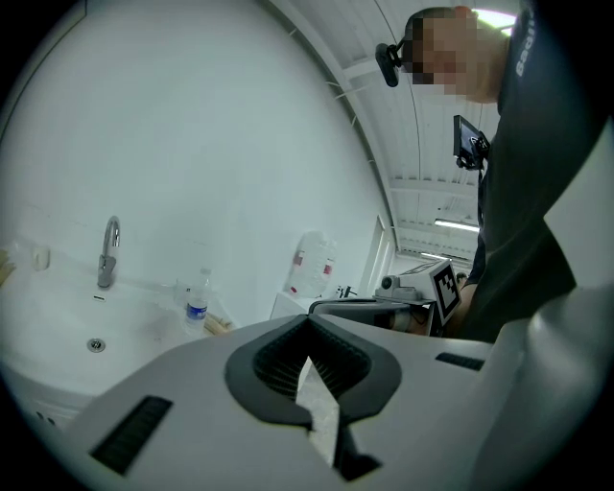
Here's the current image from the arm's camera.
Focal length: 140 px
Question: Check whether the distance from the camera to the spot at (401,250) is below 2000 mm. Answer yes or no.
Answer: No.

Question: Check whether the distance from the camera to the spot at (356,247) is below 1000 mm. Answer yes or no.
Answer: No.

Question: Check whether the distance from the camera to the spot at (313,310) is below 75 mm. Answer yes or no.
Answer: No.

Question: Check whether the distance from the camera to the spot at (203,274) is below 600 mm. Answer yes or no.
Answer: Yes.

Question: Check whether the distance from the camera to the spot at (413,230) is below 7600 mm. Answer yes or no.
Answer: Yes.

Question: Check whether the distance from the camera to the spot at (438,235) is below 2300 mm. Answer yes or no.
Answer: No.

